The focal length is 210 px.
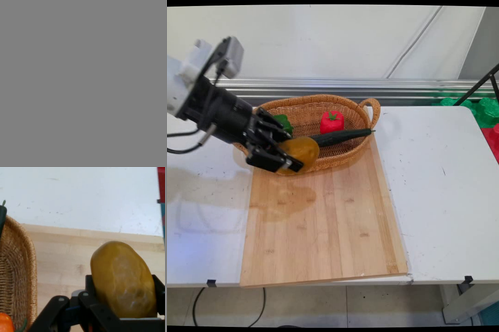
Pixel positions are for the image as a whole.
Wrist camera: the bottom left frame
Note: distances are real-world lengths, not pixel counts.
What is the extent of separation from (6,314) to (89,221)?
0.300 meters

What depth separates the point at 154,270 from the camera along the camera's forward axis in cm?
44.8

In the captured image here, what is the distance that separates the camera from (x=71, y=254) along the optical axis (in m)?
0.450

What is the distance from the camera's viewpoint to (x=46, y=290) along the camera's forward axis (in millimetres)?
402

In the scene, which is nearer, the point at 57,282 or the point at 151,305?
the point at 151,305

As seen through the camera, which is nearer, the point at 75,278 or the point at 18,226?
the point at 18,226

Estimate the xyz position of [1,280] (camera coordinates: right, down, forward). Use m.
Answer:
(-0.153, 0.059, 0.395)

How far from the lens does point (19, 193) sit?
0.549 m

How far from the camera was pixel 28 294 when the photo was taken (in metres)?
0.346

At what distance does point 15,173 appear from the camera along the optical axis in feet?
1.930

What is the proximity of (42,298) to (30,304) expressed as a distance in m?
0.084

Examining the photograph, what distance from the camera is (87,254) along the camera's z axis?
453 millimetres

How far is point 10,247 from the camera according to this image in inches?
16.73

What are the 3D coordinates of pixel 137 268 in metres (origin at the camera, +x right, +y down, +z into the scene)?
(0.042, 0.014, 0.159)

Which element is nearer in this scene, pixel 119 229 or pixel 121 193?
pixel 119 229

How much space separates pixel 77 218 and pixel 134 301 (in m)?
0.400

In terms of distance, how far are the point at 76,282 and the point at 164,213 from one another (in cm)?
76.8
